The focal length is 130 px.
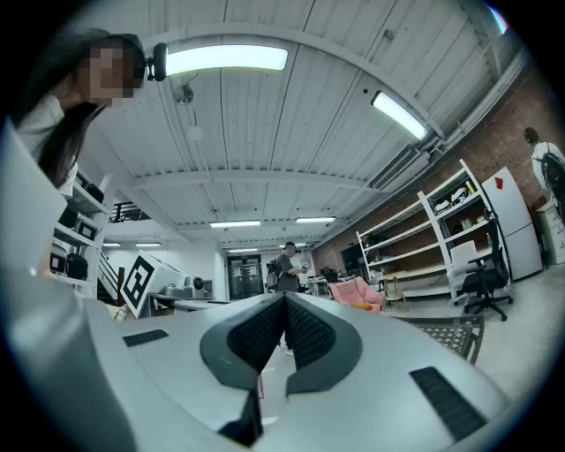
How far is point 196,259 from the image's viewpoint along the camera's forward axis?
433.3cm

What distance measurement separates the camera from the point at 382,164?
2405mm

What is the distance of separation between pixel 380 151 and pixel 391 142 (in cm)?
26.9

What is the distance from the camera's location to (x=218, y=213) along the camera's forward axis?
3369 mm

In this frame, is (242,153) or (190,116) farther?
(242,153)

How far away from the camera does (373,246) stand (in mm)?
3063

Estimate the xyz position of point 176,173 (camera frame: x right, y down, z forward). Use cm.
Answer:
(-195.0, -95.3, 191.6)

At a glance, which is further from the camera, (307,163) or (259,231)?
(259,231)

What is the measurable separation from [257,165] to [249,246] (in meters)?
3.78

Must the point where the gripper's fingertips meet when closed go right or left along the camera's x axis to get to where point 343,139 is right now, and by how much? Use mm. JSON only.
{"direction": "right", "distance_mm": 969}

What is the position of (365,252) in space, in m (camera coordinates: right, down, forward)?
(2.302, 0.733, 3.480)

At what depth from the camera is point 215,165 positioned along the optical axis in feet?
6.74

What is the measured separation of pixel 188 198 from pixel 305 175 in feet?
8.66

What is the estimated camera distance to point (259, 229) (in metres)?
4.72

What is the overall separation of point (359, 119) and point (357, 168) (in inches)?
44.14

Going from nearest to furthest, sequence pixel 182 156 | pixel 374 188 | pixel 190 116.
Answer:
pixel 190 116 < pixel 182 156 < pixel 374 188

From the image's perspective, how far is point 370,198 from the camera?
11.964 feet

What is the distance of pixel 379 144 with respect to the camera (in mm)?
1923

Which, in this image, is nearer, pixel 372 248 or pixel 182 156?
pixel 182 156

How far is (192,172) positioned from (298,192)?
7.348 ft

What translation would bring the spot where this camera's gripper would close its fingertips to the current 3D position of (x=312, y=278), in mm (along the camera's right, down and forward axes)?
(1188, 2213, 5441)

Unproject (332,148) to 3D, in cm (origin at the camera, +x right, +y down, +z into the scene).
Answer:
(81.2, -133.5, 203.3)

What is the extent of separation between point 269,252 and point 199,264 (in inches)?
111.46

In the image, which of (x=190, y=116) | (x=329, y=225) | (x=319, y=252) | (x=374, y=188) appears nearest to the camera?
(x=190, y=116)

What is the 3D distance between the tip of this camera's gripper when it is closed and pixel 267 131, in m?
2.12

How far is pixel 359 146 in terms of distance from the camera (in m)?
2.00

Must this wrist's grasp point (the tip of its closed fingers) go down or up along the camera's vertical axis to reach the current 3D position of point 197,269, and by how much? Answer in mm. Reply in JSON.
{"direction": "down", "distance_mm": 1500}
